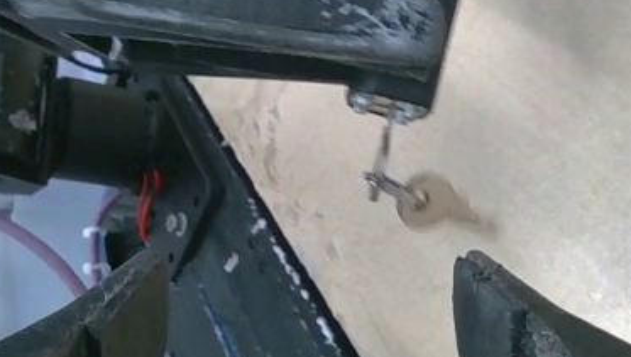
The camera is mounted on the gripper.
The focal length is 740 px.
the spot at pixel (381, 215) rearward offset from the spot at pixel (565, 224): 2.8 inches
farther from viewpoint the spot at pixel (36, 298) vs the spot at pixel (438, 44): The spot at pixel (36, 298)
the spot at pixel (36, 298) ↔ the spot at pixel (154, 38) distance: 22.4 inches
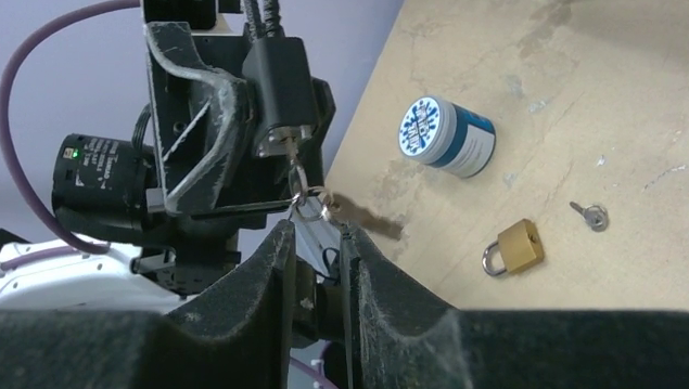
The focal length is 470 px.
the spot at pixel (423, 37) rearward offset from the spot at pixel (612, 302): 11.2 inches
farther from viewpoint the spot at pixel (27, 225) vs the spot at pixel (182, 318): The spot at pixel (27, 225)
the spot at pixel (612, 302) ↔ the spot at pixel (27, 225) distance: 28.3 inches
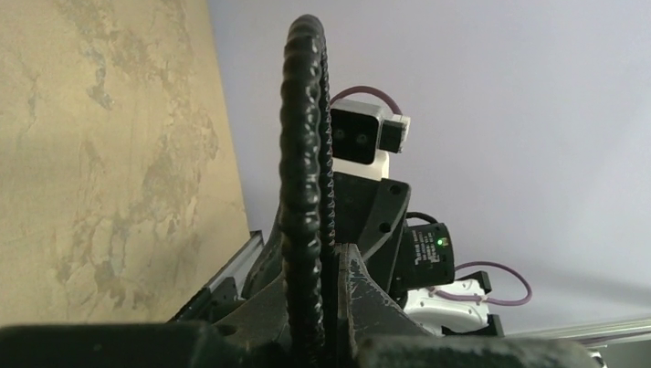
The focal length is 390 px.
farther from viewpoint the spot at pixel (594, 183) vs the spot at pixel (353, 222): The spot at pixel (594, 183)
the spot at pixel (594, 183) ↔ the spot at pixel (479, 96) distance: 10.9 inches
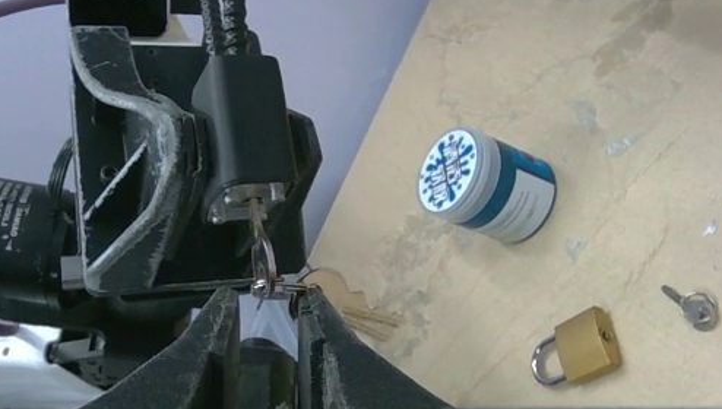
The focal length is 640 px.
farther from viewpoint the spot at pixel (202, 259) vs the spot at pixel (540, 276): The spot at pixel (540, 276)
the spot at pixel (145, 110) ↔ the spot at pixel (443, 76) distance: 19.2 inches
